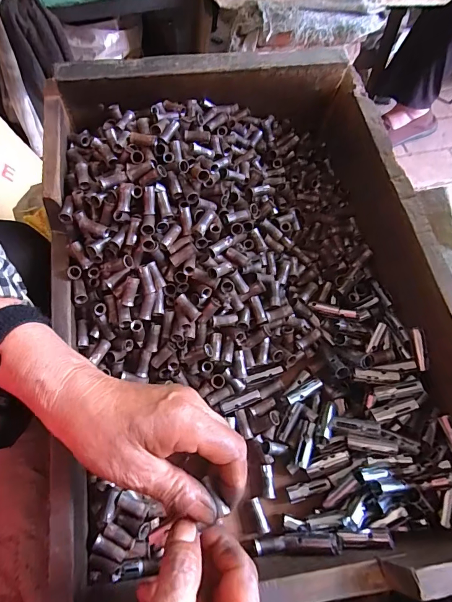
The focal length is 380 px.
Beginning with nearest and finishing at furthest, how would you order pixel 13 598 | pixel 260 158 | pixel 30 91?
pixel 13 598 → pixel 260 158 → pixel 30 91

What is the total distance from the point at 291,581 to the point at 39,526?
193 millimetres

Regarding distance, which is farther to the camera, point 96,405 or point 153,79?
point 153,79

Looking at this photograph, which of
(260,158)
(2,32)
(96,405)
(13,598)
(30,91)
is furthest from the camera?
(30,91)

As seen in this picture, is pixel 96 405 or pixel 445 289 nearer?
pixel 96 405

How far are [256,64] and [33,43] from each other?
55.0 centimetres

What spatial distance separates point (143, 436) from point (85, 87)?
0.327 meters

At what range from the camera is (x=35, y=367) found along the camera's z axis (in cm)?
24.5

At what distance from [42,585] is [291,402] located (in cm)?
23.6

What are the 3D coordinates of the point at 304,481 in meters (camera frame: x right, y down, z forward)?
(0.064, 0.149, 0.345)

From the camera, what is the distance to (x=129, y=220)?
321 mm

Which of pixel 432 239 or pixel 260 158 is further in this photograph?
pixel 260 158

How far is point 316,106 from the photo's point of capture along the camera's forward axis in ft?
1.477

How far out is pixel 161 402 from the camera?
23.8 centimetres

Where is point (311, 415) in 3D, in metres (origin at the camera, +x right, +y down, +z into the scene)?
(0.073, 0.098, 0.353)

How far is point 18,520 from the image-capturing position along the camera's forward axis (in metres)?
0.311

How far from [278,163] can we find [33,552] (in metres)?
0.421

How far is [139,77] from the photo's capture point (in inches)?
13.77

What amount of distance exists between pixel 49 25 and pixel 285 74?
1.755ft

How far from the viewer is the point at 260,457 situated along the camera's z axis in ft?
1.131

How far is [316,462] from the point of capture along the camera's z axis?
34.5cm

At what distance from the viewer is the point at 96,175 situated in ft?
1.134

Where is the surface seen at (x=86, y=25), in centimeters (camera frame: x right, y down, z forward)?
(-29.5, -58.4, 72.3)
